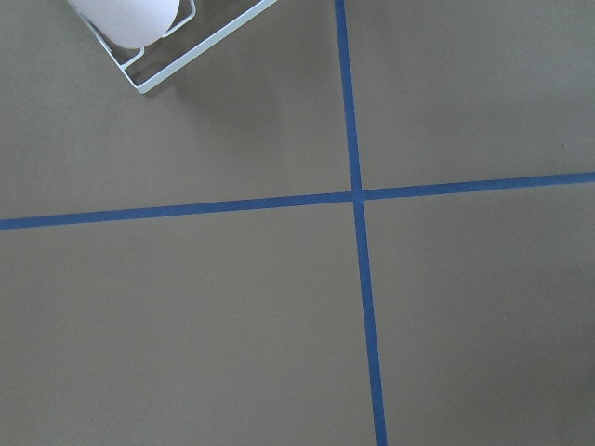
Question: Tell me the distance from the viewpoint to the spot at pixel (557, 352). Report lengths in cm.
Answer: 39.7 cm.

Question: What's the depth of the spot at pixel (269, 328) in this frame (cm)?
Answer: 40.2 cm.

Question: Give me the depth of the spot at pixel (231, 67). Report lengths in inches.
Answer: 16.8 in.

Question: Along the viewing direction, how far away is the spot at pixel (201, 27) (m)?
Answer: 0.429 m.

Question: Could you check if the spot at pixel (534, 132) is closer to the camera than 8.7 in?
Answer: Nope.

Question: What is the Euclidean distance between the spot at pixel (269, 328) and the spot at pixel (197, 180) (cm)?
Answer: 15.6 cm.

